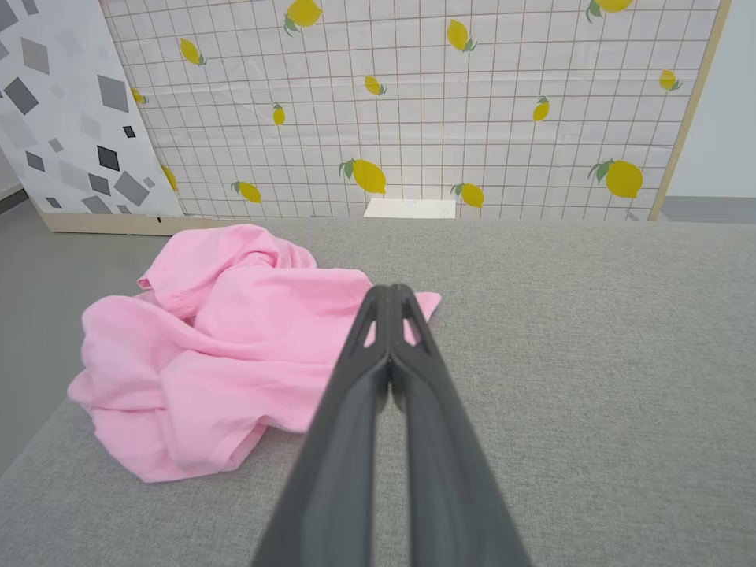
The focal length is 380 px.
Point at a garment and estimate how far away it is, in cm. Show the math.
Location: (209, 351)
Edge pixels: (146, 481), (259, 227)
Apparent size = sqrt((259 - 146)**2 + (481 - 227)**2) = 278 px
Physical size ~ 19.0 cm
Depth = focal length * physical size / apparent size = 380 * 19.0 / 278 = 26.0 cm
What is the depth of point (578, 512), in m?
0.19
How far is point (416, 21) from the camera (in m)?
0.74
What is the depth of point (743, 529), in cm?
17.5
